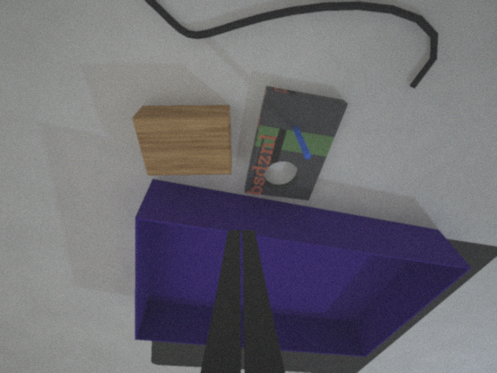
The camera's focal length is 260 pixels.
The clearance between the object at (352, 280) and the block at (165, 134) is 0.02 m.
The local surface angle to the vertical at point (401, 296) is 0°.
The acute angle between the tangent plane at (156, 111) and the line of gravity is 0°.
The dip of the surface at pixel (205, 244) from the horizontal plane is 0°.
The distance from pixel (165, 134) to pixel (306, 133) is 0.11 m.
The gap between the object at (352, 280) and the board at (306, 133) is 0.01 m.
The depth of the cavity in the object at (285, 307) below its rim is 0.05 m.
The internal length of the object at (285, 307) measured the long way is 0.30 m.
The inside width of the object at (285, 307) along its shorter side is 0.20 m.
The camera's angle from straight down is 36°.
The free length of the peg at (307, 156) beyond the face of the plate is 0.04 m.
